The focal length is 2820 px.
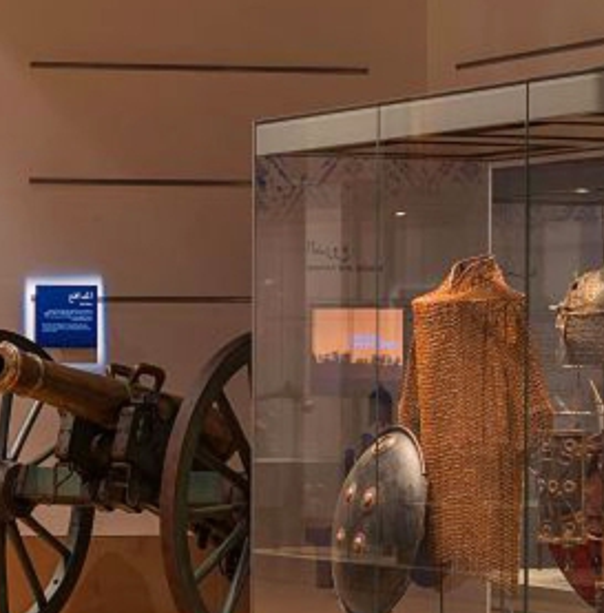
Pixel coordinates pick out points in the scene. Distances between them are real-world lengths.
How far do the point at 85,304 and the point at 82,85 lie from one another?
93 centimetres

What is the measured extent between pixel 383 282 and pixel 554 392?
2.45 feet

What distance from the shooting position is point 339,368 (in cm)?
650

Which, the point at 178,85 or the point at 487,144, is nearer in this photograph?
the point at 487,144

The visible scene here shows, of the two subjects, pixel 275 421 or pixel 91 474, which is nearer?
pixel 275 421

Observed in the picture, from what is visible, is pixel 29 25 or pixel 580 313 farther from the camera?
pixel 29 25

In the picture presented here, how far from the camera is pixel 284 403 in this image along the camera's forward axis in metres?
6.79

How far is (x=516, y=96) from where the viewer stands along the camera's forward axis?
589 centimetres

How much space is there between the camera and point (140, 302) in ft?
39.7

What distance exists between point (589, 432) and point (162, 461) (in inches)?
195

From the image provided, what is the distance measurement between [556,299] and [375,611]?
3.49ft

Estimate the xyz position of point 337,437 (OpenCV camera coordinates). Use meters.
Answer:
(0.08, 0.30, 6.51)

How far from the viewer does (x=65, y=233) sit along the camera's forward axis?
1205 cm

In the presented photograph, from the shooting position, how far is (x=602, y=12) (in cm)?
1090

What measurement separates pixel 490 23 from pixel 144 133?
1556 mm

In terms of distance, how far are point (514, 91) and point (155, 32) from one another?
20.9 feet

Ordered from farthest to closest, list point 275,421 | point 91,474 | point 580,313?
point 91,474
point 275,421
point 580,313

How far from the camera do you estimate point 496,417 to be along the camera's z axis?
19.6 ft

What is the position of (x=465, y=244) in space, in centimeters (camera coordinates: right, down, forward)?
(35, -13, 607)

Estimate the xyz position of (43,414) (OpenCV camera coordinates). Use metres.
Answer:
(-1.10, 0.46, 12.05)

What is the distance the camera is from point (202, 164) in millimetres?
12158

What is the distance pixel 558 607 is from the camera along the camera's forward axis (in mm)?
5701

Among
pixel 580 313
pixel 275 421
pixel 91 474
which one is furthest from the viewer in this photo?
pixel 91 474
